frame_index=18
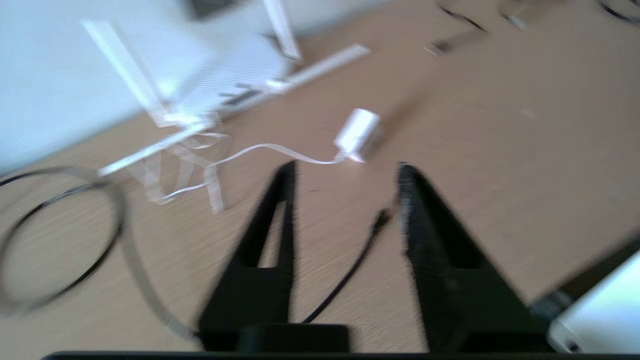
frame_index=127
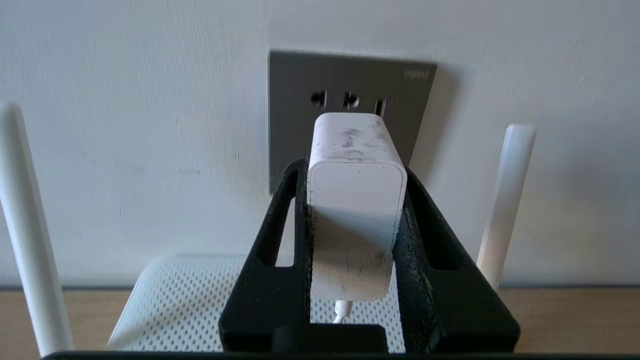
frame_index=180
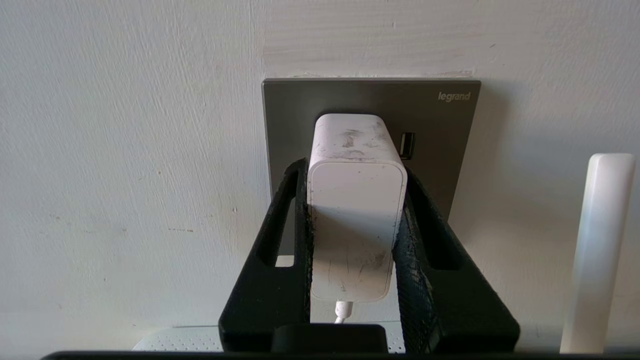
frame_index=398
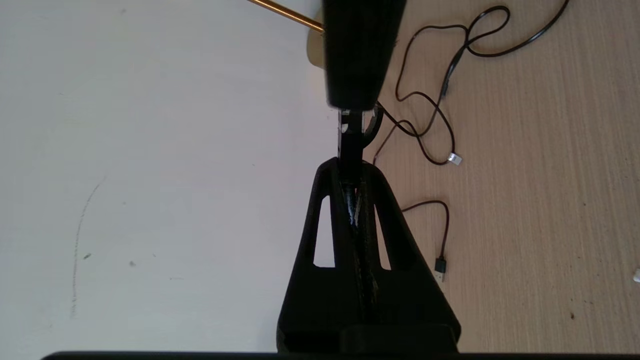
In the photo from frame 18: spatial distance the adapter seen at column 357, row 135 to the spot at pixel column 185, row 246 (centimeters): 26.0
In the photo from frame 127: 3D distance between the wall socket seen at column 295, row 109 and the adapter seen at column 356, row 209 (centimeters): 10.7
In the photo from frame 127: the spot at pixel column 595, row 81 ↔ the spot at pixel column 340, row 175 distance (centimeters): 21.4
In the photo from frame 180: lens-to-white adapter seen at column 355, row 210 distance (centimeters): 10.1
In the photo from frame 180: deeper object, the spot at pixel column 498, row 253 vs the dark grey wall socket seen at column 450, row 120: spot at pixel column 498, row 253
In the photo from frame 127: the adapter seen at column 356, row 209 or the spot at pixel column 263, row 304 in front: spot at pixel column 263, row 304
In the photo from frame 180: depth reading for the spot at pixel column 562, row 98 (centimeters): 15.0
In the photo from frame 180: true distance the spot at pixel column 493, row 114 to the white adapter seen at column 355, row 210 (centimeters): 9.6
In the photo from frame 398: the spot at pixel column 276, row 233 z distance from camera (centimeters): 51.1
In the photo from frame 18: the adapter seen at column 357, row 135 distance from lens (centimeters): 40.1
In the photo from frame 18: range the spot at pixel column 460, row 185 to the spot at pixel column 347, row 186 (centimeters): 13.7
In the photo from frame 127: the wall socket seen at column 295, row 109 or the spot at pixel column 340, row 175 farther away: wall socket seen at column 295, row 109
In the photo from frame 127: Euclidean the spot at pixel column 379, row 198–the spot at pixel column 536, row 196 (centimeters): 22.2
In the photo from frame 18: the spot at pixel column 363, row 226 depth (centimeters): 39.2
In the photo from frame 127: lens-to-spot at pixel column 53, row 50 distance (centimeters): 17.1
